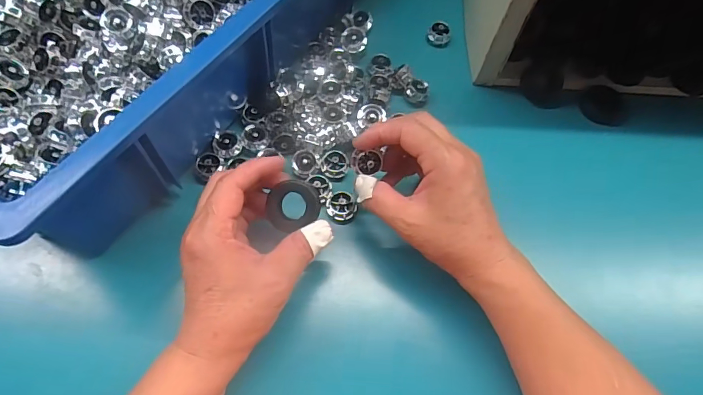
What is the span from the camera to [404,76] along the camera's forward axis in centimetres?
42.5

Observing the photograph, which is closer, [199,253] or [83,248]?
[199,253]

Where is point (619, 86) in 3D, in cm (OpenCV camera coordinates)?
(27.7, -11.5, 45.1)

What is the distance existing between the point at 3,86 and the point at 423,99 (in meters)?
0.351

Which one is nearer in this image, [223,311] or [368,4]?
[223,311]

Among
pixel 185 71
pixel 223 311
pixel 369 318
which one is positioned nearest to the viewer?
pixel 223 311

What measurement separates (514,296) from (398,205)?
0.096 metres

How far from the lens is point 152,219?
0.360 m

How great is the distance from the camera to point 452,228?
286 mm

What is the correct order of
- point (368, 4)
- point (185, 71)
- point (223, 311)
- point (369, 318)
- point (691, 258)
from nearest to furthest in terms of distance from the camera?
1. point (223, 311)
2. point (185, 71)
3. point (369, 318)
4. point (691, 258)
5. point (368, 4)

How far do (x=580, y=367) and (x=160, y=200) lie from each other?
1.066 ft

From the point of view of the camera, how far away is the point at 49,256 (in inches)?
13.48

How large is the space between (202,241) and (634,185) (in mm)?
392

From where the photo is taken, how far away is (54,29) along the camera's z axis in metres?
0.362

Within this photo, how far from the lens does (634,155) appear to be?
43.5 centimetres

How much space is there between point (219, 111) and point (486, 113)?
26.6cm

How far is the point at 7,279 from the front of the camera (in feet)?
1.089

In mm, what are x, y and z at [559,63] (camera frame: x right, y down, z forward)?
(212, -137, 446)

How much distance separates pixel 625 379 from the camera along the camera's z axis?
26.6 cm

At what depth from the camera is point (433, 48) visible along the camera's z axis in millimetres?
479

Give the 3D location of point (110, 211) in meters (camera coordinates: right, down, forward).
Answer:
(-0.186, 0.011, 0.338)

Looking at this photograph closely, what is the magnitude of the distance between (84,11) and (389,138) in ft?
0.901

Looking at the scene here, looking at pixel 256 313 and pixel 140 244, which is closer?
pixel 256 313
